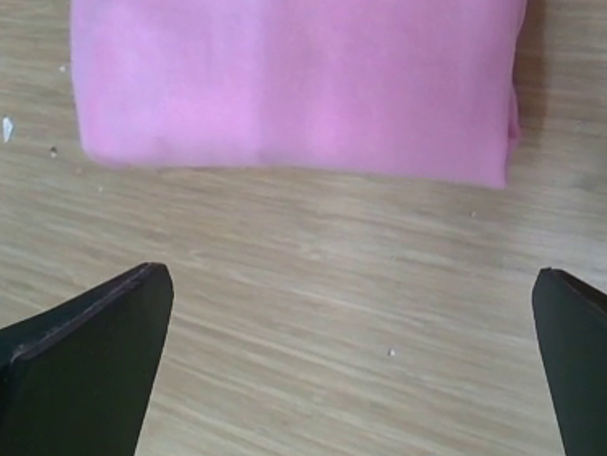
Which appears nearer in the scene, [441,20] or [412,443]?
[441,20]

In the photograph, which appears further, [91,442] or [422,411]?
[422,411]

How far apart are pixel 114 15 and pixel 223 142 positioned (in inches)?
3.28

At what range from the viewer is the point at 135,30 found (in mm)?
296

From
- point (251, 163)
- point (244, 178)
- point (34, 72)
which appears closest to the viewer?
point (251, 163)

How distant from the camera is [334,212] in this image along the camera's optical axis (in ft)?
1.033

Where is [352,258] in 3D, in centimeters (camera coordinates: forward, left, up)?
(31.5, -2.5, -1.5)

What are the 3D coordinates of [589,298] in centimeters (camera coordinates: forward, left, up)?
(11.5, -5.4, -1.3)

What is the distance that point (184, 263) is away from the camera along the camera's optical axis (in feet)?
1.232

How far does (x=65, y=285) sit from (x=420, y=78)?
0.994 feet

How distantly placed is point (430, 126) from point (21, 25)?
0.978 ft

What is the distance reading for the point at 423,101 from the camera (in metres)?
0.229

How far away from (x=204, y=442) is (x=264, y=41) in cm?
25.2

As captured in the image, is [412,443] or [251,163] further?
[412,443]

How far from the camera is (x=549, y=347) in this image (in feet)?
0.434

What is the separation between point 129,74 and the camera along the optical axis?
301mm

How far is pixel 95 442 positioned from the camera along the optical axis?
0.112 m

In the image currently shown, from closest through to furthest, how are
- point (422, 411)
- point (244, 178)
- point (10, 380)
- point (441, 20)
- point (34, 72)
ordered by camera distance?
1. point (10, 380)
2. point (441, 20)
3. point (422, 411)
4. point (244, 178)
5. point (34, 72)

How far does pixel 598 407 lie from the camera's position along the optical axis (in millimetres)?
105

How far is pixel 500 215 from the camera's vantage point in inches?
10.65

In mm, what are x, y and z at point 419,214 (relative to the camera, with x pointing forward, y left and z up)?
(291, -54, 6)

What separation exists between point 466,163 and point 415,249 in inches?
2.97

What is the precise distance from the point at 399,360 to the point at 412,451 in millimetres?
48
